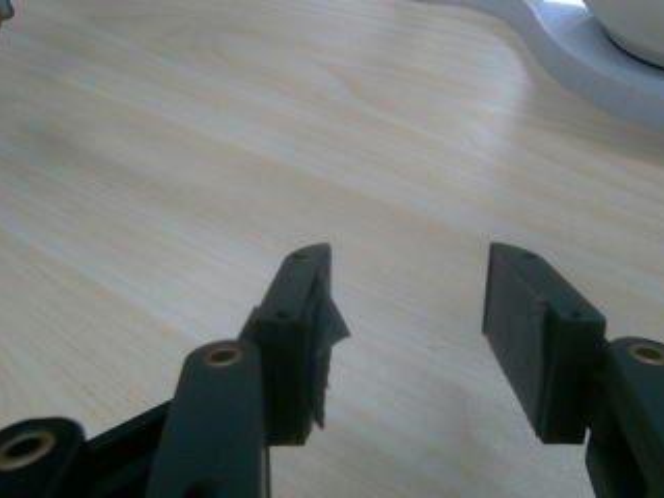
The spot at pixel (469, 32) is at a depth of 24.4 cm.
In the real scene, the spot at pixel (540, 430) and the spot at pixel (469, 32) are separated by 23.1 cm, point to point.
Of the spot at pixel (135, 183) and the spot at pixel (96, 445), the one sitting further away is the spot at pixel (135, 183).
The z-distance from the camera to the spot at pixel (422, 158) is 19.5 cm.
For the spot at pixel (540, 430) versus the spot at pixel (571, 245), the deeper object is the spot at pixel (571, 245).
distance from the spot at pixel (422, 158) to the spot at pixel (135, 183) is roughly 12.7 cm
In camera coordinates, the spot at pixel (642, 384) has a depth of 5.7 cm.
